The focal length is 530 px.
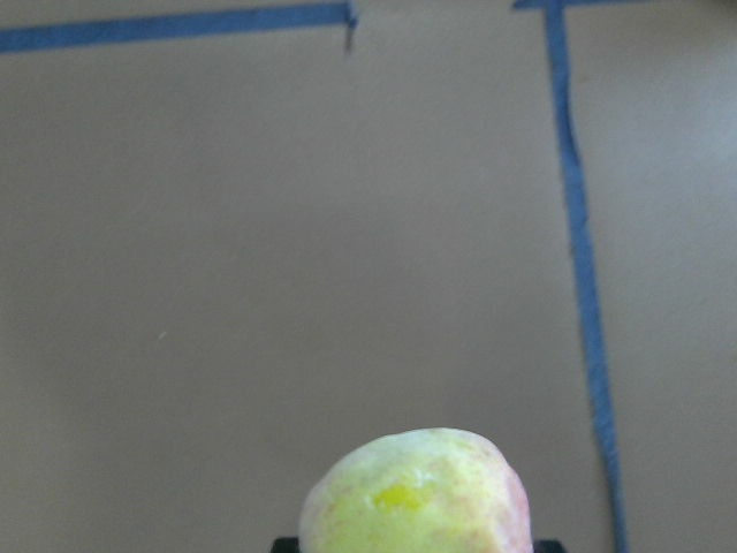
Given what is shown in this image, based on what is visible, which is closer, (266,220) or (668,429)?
(266,220)

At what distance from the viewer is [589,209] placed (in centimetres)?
24.7

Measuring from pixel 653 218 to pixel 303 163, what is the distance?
0.166 metres

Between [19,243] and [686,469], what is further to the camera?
[686,469]

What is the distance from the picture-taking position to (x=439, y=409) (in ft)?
0.771

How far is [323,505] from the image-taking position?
0.130 m

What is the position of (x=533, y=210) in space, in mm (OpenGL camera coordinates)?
(75, 30, -244)

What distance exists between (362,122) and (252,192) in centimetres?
5.7

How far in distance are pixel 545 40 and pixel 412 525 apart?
22.2 cm

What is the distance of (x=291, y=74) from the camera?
0.231m

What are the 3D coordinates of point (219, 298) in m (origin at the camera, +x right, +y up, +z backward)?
(-0.064, -0.010, -0.225)

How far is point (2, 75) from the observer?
0.711 ft

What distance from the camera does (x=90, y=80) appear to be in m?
0.221

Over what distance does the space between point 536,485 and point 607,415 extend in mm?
46

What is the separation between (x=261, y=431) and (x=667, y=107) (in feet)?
0.786

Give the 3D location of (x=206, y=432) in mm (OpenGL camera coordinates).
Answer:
(-68, -66, -222)

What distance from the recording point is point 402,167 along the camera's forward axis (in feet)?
0.775

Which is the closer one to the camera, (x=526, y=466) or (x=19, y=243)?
(x=19, y=243)

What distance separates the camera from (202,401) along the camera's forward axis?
0.223 m

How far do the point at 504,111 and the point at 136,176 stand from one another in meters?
0.164

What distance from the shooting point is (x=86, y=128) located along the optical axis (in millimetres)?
220
